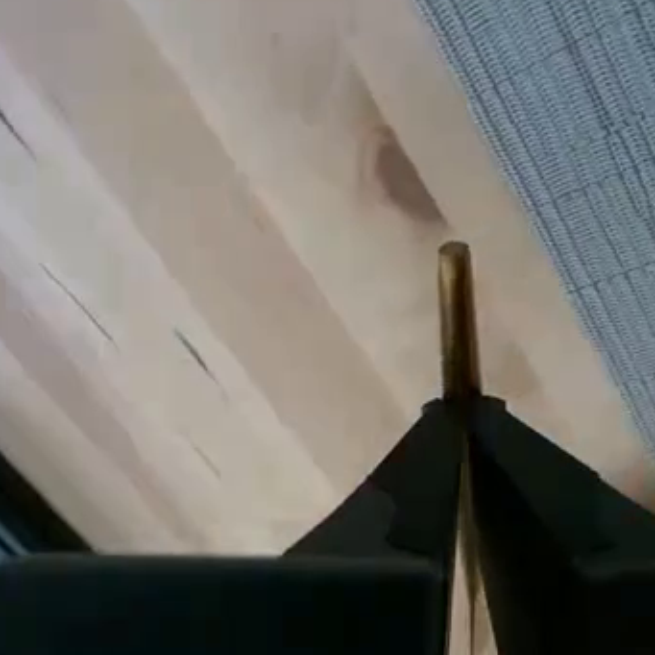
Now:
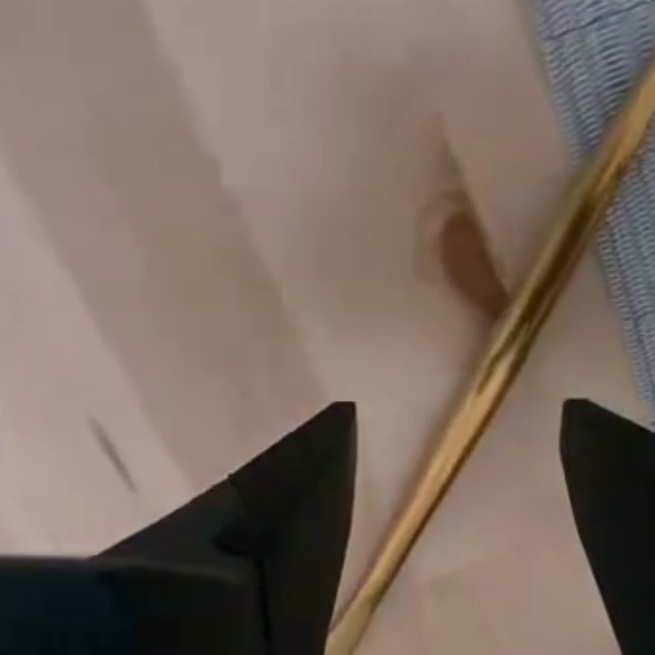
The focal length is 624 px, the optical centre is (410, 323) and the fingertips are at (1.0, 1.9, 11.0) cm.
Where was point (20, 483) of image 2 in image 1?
[140, 380]
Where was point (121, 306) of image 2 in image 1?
[176, 247]
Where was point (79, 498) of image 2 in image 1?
[179, 388]
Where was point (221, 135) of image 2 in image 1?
[214, 113]
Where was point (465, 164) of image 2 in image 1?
[383, 105]
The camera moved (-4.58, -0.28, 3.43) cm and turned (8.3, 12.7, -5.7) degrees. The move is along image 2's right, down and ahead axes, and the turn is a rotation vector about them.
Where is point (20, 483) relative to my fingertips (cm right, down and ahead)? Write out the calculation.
Same point in image 1: (140, 380)
Lens distortion: small
Without the rotation = (140, 380) rotated by (-8.3, -12.7, 5.7) degrees = (-64, 448)
Disparity in x = -64 − 20 = -84 px
Pixels from centre = -64 − 410 = -474 px
Depth = (focal length × move right − pixels from centre × move ahead) ÷ disparity = (624 × (-4.58) − (-474) × 3.43) ÷ (-84) = (-2857.92 − (-1625.82)) ÷ (-84) = -1232.1 ÷ (-84) = 14.7 cm
Right of the camera = (x − centre x) × depth ÷ focal length = (20 − 410) × 14.7 ÷ 624 = -9.2 cm
Down from the camera = (y − centre y) × depth ÷ focal length = (483 − 323) × 14.7 ÷ 624 = 3.8 cm
From the fingertips = (right, down, depth) − fingertips = (-9.2, 3.8, 14.7) − (1.0, 1.9, 11.0) = (-10.2, 1.9, 3.7) cm
Would the fingertips close on that exact spot? no
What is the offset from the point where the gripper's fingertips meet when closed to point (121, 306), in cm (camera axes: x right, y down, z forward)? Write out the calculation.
Same point in image 1: (176, 247)
Lens distortion: small
Without the rotation = (176, 247) rotated by (-8.3, -12.7, 5.7) degrees = (10, 302)
Disparity in x = 10 − 121 = -111 px
Pixels from centre = 10 − 410 = -400 px
Depth = (focal length × move right − pixels from centre × move ahead) ÷ disparity = (624 × (-4.58) − (-400) × 3.43) ÷ (-111) = (-2857.92 − (-1372)) ÷ (-111) = -1485.92 ÷ (-111) = 13.4 cm
Right of the camera = (x − centre x) × depth ÷ focal length = (121 − 410) × 13.4 ÷ 624 = -6.2 cm
Down from the camera = (y − centre y) × depth ÷ focal length = (306 − 323) × 13.4 ÷ 624 = -0.4 cm
From the fingertips = (right, down, depth) − fingertips = (-6.2, -0.4, 13.4) − (1.0, 1.9, 11.0) = (-7.2, -2.3, 2.4) cm
Would the fingertips close on that exact spot? no
